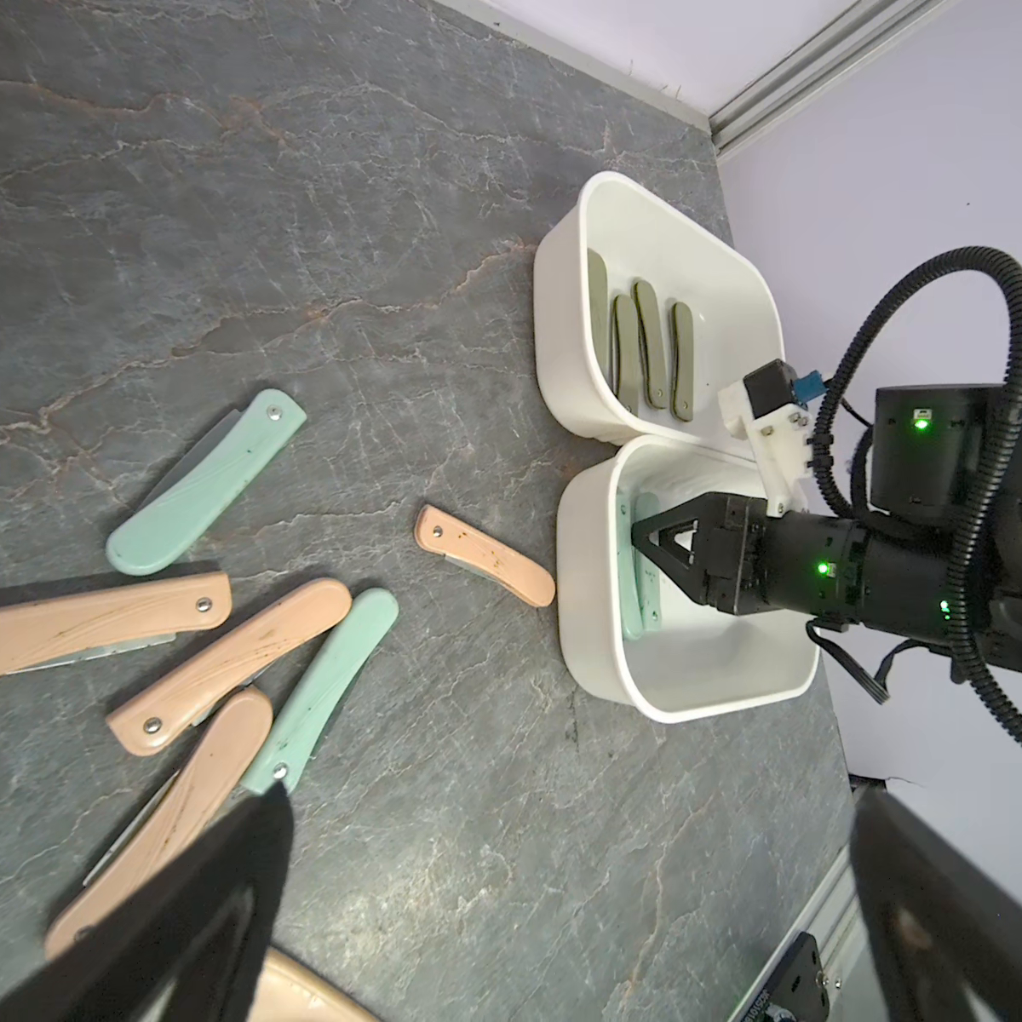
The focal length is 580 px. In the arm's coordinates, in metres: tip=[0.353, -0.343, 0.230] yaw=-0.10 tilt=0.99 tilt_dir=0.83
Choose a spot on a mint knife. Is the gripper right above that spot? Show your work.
Mint knife: at (355, 636)
Where the gripper would land: (231, 736)
Offset right in the image ~ 0.049 m
Offset up in the image ~ 0.039 m
Image right, in the arm's axes = (cos(yaw), sin(yaw)) = (cos(-0.10), sin(-0.10)) = (0.995, -0.100)
Image up, in the arm's axes = (-sin(yaw), cos(yaw)) = (0.100, 0.995)
Move = offset right * image right + offset up * image up = 0.049 * (0.995, -0.100) + 0.039 * (0.100, 0.995) = (0.053, 0.034) m
Goal = tip + move = (0.353, -0.343) + (0.053, 0.034) = (0.406, -0.309) m
Distance to move = sqrt(0.053**2 + 0.034**2) = 0.063 m
Lined up (within 0.02 m)? 0.063 >= 0.02, so no
